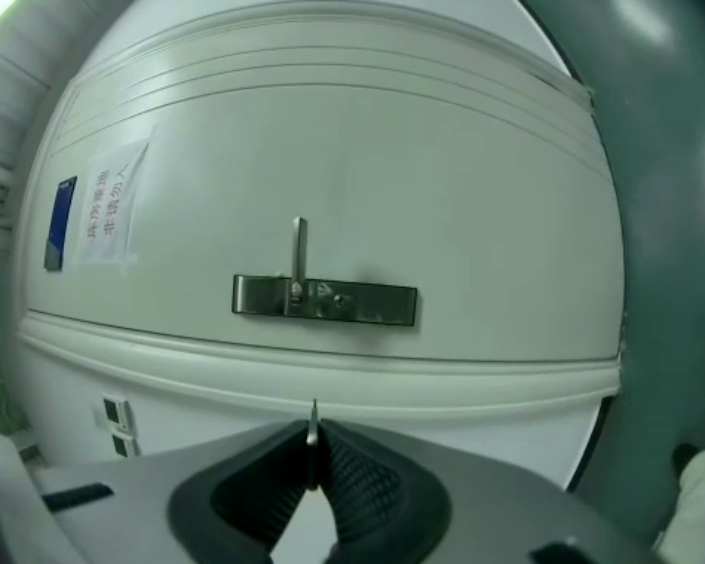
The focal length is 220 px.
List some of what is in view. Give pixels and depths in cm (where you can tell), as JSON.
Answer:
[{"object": "paper notice", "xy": [109, 204]}, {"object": "key", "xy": [312, 426]}, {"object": "lock plate", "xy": [325, 299], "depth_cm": 37.6}]

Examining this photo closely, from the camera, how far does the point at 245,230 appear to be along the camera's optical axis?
381mm

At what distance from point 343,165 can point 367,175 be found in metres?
0.048

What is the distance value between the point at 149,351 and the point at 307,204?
43.9 centimetres

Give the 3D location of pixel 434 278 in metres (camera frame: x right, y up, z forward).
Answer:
(0.149, 0.008, 0.410)

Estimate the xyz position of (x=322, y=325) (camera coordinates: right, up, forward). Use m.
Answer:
(-0.051, -0.076, 0.384)

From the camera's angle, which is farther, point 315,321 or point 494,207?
point 494,207

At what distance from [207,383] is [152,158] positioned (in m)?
0.522

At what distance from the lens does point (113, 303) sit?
1.099ft

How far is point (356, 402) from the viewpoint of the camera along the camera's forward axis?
36.4cm

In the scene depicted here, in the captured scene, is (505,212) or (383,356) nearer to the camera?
(383,356)

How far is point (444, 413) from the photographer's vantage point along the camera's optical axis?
375mm

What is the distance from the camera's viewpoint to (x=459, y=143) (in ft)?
1.435

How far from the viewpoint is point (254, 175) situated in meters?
0.390

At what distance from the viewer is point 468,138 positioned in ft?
1.447

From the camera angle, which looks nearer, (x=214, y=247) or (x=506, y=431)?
(x=214, y=247)

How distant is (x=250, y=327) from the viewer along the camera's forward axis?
1.211ft

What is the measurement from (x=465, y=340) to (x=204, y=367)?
1.653 ft
